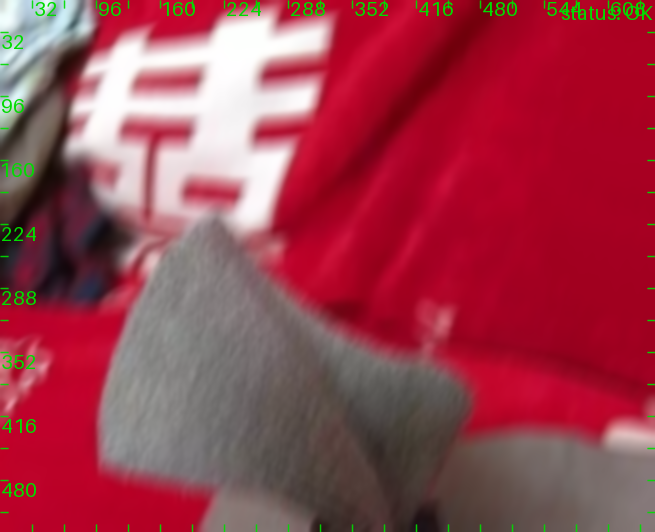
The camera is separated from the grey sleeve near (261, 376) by 0.08m.
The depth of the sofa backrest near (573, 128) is 0.27m.
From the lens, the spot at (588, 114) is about 0.26m away.
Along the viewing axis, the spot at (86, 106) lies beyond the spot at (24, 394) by 0.17m.
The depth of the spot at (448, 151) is 0.34m.
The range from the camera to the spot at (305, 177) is 0.38m.
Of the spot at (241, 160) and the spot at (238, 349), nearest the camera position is the spot at (238, 349).
